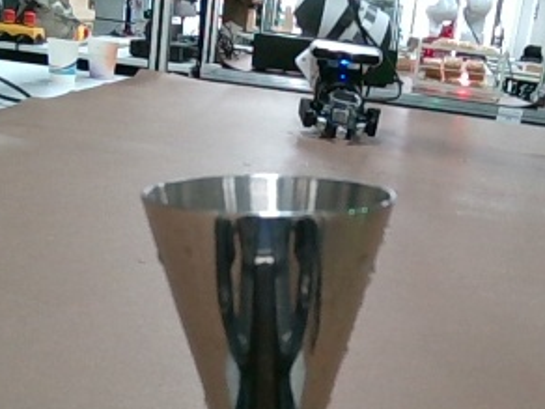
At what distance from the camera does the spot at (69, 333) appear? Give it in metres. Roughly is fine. 0.37 metres
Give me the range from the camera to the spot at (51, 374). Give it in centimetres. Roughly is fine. 33 centimetres
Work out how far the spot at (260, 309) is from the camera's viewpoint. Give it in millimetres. 120 millimetres
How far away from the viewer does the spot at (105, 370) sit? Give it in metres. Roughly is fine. 0.34 metres
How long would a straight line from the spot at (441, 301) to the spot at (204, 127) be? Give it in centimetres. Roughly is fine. 66 centimetres
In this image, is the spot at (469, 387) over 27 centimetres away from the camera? yes
